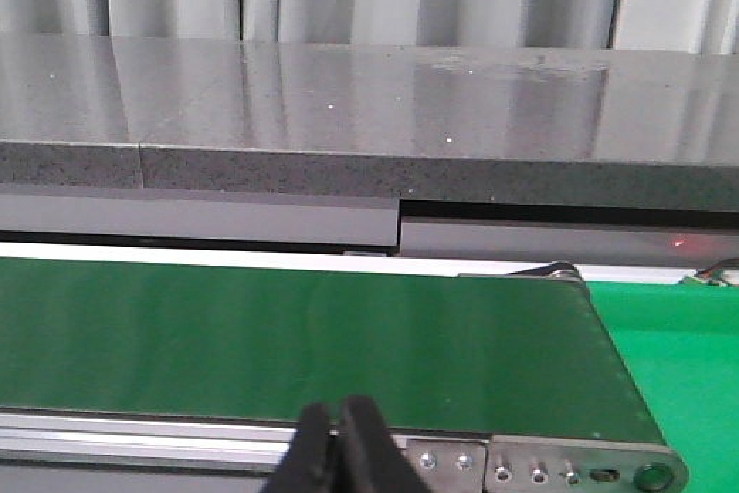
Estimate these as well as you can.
Input: I need the approach-axis distance from the fingertips to the belt @ (237, 338).
[A] 148 millimeters [B] 225 millimeters
Output: B
Input: left or right of the gripper, the belt @ (237, 338)?
[A] left [B] right
Output: A
